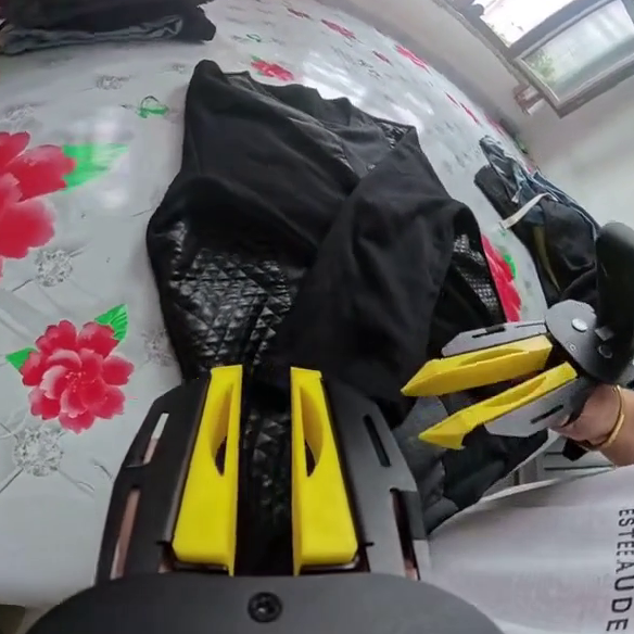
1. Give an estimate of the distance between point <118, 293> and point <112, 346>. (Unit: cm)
4.6 cm
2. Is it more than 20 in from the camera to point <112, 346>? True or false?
False
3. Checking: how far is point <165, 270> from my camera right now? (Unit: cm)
22.3 cm
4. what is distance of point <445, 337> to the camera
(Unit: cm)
37.8 cm
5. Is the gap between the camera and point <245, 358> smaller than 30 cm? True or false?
True
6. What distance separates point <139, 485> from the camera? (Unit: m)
0.061 m
